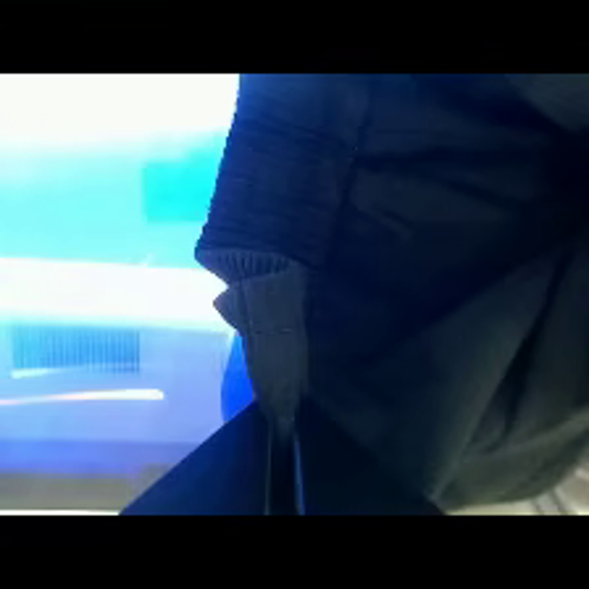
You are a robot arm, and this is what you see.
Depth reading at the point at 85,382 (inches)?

10.4 inches

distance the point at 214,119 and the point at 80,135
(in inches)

1.9 inches

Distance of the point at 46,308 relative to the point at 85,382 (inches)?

1.4 inches

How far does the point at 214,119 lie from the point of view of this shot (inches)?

8.8 inches

